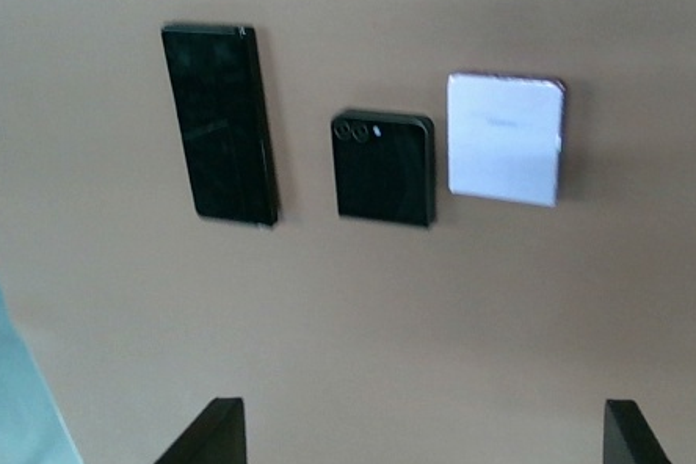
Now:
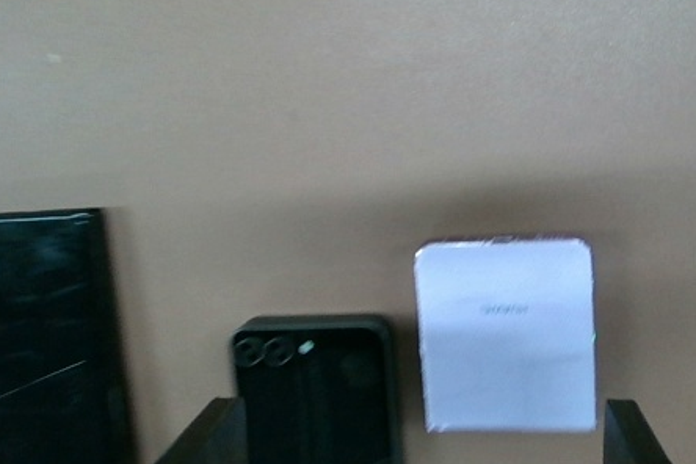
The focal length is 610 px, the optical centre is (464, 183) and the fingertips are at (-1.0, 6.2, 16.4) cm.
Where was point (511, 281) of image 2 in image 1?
[508, 105]
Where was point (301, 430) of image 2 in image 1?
[373, 181]
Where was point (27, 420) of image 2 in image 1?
[212, 153]
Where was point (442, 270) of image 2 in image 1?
[465, 92]
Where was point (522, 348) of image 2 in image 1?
[512, 150]
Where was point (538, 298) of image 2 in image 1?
[524, 119]
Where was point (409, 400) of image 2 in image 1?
[440, 171]
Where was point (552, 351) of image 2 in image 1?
[530, 154]
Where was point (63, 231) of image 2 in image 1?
[231, 41]
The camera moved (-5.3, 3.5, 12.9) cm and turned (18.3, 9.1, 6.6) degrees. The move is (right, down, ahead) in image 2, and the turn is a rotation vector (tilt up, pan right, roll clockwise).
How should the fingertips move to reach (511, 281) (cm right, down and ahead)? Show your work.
Match in image 1: (508, 105)
Lens distortion: small
With the camera's turn undone = (508, 105) rotated by (-18.3, -9.1, -6.6) degrees = (412, 303)
Shift in x = 412 - 511 = -99 px
Pixels from centre = 412 - 464 = -52 px
Depth = (focal length * move right - pixels from centre * move ahead) / shift = (610 * (-5.3) - (-52) * 12.9) / (-99) = (-3233 - (-670.8)) / (-99) = -2562.2 / (-99) = 25.9 cm
Right of the camera = (x - centre x) * depth / focal length = (511 - 464) * 25.9 / 610 = 2.0 cm
Down from the camera = (y - centre y) * depth / focal length = (281 - 183) * 25.9 / 610 = 4.2 cm
Offset = (right, down, depth) - fingertips = (2.0, 4.2, 25.9) - (-1.0, 6.2, 16.4) = (3.0, -2.0, 9.5) cm
If I closed now, would that point be between the fingertips? no
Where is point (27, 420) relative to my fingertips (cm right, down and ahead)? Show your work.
Match in image 1: (212, 153)
Lens distortion: small
With the camera's turn undone = (212, 153) rotated by (-18.3, -9.1, -6.6) degrees = (84, 398)
Shift in x = 84 - 27 = 57 px
Pixels from centre = 84 - 464 = -380 px
Depth = (focal length * move right - pixels from centre * move ahead) / shift = (610 * (-5.3) - (-380) * 12.9) / 57 = (-3233 - (-4902)) / 57 = 1669 / 57 = 29.3 cm
Right of the camera ~ -21.3 cm
Down from the camera ~ 11.5 cm
Offset = (right, down, depth) - fingertips = (-21.3, 11.5, 29.3) - (-1.0, 6.2, 16.4) = (-20.3, 5.3, 12.9) cm
If I closed now, would that point be between the fingertips? no
